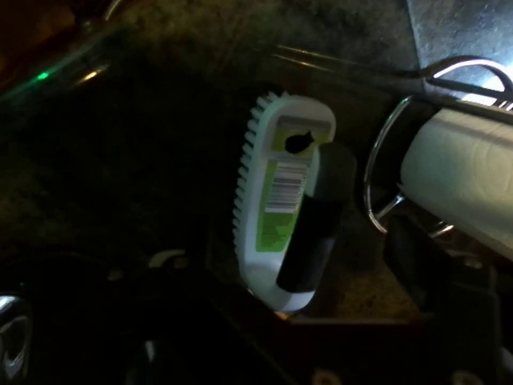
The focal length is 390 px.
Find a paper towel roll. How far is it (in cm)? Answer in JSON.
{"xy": [482, 169], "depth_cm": 20.6}
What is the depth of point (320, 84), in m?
0.213
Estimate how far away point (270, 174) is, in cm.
19.8
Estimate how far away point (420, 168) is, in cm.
23.9
